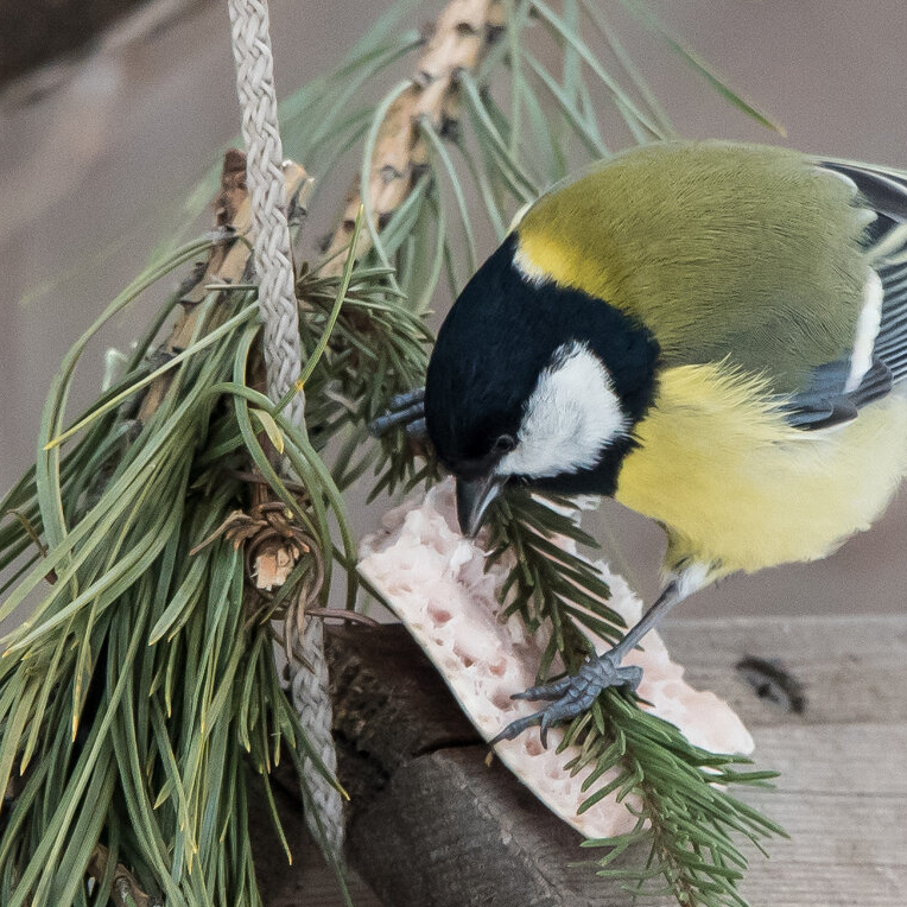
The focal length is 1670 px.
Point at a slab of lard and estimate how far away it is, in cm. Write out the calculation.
Pixel: (513, 654)
Endpoints: (370, 534), (747, 754)
Span in pixels = sqrt((747 - 370)^2 + (754 - 534)^2) = 436 px
Physical span ≈ 6.7 cm
Distance from the camera = focal length * physical span / span in pixels = 1670 * 6.7 / 436 = 25.7 cm
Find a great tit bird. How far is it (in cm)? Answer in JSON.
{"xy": [730, 354], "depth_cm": 29.5}
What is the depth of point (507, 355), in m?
0.262
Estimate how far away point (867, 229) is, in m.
0.331
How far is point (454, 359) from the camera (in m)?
0.258
